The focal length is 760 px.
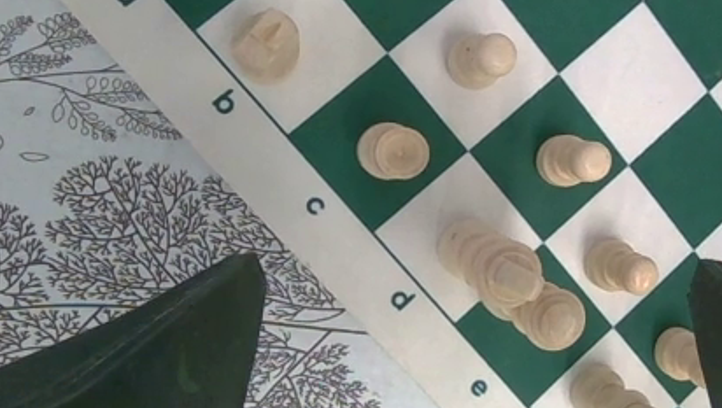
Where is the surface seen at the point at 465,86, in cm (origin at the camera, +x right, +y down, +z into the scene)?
(3.1, -3.5, 21.9)

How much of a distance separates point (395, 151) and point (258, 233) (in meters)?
0.052

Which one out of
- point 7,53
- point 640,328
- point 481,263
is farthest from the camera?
point 640,328

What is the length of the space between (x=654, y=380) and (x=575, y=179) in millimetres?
76

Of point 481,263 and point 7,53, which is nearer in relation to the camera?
point 481,263

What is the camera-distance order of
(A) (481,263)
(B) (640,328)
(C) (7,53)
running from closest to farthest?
(A) (481,263), (C) (7,53), (B) (640,328)

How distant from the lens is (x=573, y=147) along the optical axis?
0.210 meters

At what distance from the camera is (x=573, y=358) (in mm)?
232

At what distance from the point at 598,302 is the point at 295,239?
9.6 cm

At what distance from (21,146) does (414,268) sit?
109 millimetres

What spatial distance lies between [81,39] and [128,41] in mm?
12

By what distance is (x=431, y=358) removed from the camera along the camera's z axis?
8.95 inches

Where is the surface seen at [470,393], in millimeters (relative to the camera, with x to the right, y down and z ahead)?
(34, 58, 230)

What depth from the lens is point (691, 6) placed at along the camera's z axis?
0.739ft

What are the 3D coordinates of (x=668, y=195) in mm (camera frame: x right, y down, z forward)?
(99, -3, 230)

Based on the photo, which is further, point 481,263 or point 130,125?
point 130,125

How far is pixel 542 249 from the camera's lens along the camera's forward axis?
0.747 feet

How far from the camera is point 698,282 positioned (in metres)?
0.140

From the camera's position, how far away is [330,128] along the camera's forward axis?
0.218 metres

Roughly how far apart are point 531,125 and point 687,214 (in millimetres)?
61

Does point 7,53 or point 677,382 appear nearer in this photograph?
point 7,53

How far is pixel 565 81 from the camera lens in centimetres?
22.4

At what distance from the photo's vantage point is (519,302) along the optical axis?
17.8 cm
